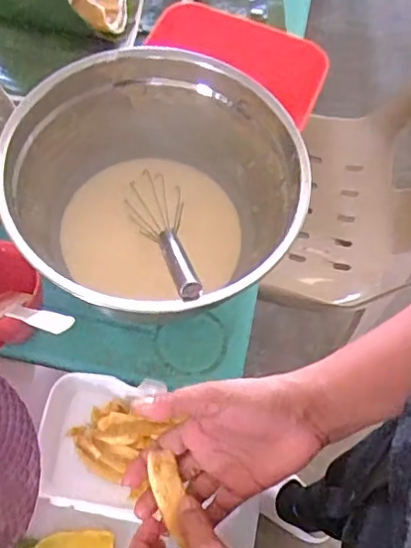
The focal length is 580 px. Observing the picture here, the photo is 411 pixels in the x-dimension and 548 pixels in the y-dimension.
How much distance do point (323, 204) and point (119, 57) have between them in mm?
617

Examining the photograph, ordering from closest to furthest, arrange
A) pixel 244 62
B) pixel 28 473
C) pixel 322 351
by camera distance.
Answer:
1. pixel 28 473
2. pixel 244 62
3. pixel 322 351

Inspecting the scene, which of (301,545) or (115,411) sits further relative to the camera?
(301,545)

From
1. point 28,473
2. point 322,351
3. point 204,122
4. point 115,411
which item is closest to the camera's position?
point 28,473

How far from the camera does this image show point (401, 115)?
41.72 inches

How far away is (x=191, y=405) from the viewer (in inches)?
15.10

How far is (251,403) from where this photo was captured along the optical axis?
0.382 meters

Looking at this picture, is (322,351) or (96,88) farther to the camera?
(322,351)

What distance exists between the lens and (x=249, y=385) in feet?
1.277

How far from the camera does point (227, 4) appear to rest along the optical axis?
766mm

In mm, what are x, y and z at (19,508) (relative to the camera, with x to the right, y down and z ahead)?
(-152, 191, 456)

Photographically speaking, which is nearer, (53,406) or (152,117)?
(53,406)

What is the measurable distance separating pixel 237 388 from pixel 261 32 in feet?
1.456

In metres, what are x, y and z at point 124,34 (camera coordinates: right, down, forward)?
(-0.099, -0.291, 0.713)

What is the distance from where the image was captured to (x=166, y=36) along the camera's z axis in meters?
0.713

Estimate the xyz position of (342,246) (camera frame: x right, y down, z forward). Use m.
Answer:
(0.238, -0.047, 1.030)

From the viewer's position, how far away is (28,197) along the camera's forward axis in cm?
52.8

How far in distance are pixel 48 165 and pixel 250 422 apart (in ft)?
1.024

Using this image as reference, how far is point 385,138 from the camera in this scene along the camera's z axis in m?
1.085

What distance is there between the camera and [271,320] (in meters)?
1.289

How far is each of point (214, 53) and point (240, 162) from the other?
21.0 cm

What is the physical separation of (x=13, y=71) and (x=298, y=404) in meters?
0.529

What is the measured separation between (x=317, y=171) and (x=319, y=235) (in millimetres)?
128
